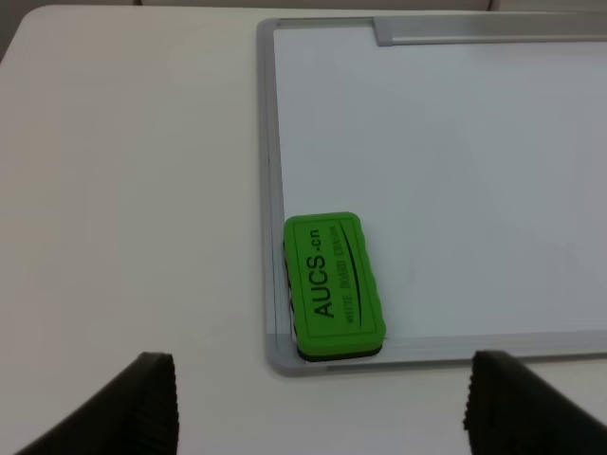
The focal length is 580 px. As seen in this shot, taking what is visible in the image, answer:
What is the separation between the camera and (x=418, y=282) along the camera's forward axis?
419 mm

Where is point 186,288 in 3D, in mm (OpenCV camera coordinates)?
(-83, 46, 411)

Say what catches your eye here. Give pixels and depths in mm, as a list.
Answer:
- green eraser [332,284]: 390 mm

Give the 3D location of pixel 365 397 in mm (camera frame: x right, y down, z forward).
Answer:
(40, 110, 368)

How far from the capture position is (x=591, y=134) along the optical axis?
0.517 metres

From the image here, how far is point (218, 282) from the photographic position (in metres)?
0.415

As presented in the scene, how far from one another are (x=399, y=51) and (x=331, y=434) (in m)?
0.386

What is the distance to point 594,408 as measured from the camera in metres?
0.370

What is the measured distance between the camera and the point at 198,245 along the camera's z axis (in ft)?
1.422

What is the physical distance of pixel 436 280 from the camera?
42.1 centimetres

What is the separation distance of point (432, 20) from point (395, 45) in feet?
0.188

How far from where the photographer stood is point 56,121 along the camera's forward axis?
0.507 metres

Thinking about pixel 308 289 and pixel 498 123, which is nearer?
pixel 308 289

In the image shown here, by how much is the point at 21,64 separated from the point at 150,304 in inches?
11.94

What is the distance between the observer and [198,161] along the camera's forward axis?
1.588 feet

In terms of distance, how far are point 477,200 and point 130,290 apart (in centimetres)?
27.7

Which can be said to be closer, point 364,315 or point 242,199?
point 364,315

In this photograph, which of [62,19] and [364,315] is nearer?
[364,315]
